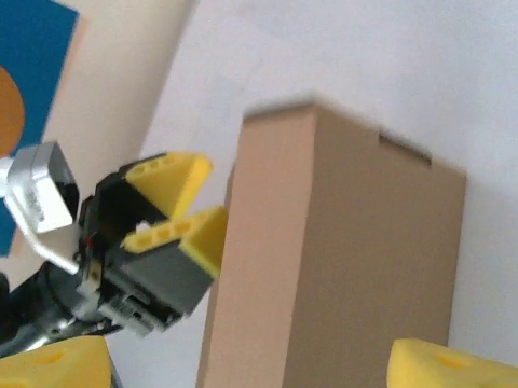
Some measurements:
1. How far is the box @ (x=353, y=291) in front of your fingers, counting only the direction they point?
about 0.099 meters
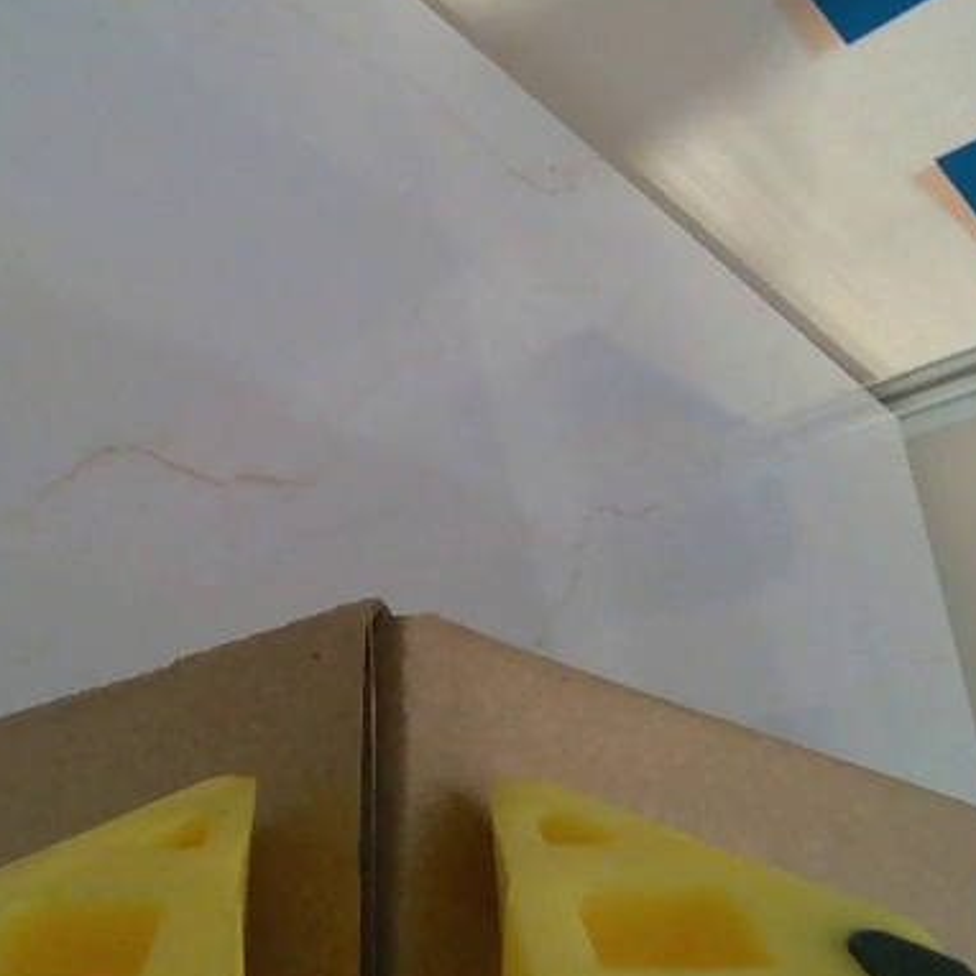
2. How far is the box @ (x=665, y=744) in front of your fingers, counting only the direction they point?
about 0.023 meters
